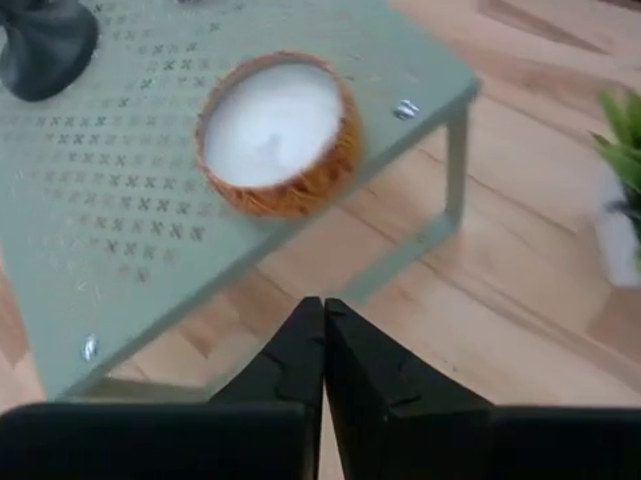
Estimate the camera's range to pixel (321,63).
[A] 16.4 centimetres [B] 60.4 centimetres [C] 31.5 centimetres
[A]

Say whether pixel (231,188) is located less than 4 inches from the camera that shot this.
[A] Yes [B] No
[B]

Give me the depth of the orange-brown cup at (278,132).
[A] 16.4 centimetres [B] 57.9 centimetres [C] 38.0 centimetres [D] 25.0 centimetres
[A]

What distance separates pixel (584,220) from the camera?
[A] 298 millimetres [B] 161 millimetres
[A]

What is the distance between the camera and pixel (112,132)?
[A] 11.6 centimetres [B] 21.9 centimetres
[B]

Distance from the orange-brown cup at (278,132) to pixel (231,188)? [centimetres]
2.8 centimetres

